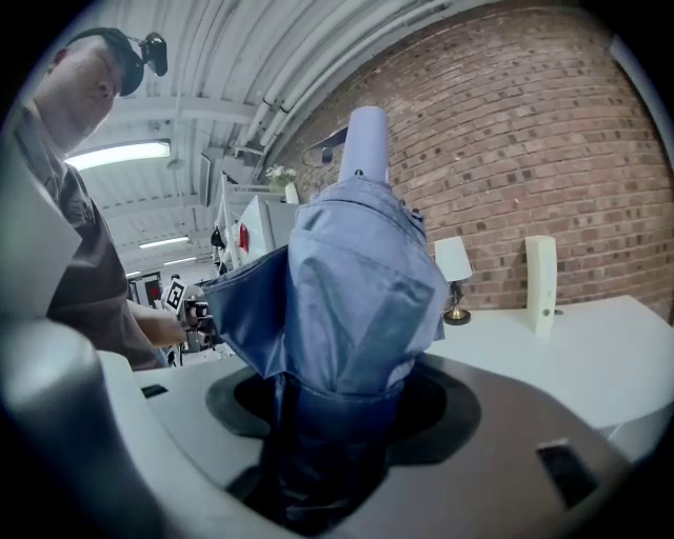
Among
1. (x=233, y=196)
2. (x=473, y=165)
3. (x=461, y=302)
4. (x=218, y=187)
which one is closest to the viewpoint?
(x=473, y=165)

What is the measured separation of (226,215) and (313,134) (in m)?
0.997

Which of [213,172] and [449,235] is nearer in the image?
[449,235]

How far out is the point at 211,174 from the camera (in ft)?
5.112

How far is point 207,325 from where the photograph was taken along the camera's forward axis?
29.3cm

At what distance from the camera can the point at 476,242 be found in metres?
0.594

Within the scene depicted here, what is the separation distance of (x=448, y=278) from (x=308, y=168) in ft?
4.512

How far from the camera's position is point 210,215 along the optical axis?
121.16 inches

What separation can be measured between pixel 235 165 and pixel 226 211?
1.073 m

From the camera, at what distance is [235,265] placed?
100.5 cm

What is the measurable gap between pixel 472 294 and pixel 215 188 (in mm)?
3152

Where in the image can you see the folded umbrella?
[359,284]

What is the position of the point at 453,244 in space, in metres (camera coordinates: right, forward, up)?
(0.457, 0.560, 0.102)

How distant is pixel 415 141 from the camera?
0.659 meters

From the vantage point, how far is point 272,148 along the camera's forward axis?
5.284 feet

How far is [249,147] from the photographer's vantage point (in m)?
1.318

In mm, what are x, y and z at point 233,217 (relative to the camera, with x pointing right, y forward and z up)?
(-826, 1064, 408)

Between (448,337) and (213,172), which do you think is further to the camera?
(213,172)
